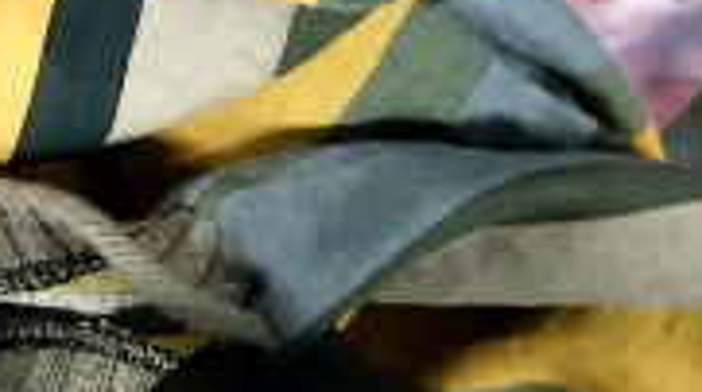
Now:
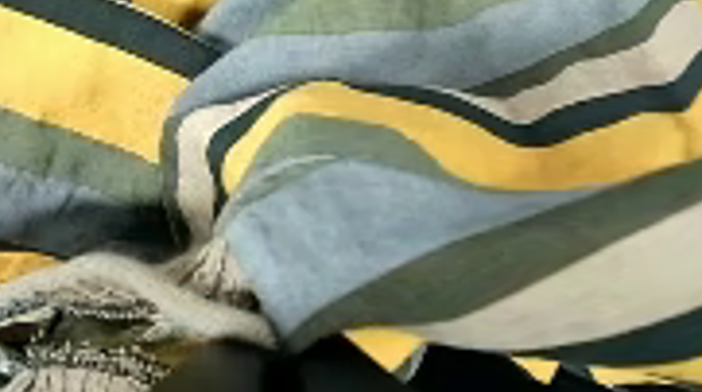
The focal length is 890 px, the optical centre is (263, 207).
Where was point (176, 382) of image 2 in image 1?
on the gripper
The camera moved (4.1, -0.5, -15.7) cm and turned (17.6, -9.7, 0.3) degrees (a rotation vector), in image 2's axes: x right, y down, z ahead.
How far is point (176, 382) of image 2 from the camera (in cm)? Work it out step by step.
Match in image 1: it moves with the camera, so can't triangulate
Depth by eye ≈ 12.2 cm
